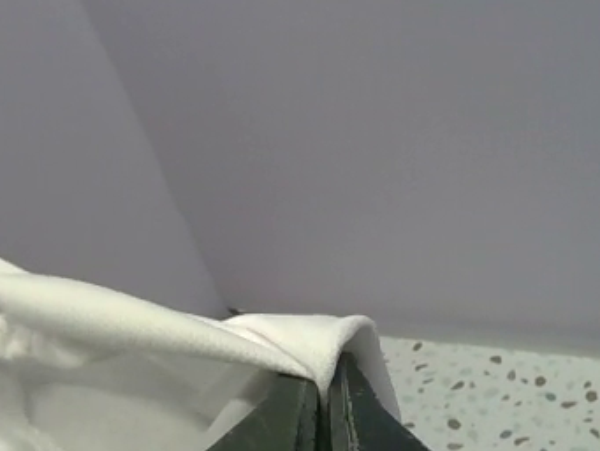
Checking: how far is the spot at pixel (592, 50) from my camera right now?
0.722 m
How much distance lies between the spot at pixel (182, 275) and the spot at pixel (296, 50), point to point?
0.505 m
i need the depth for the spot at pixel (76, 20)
1.071 m
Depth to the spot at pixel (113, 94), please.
1.125 m
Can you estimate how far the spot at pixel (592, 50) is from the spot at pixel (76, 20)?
0.736 m
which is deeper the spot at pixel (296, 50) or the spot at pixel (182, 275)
The spot at pixel (182, 275)
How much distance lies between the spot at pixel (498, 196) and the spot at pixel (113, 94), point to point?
0.624 m
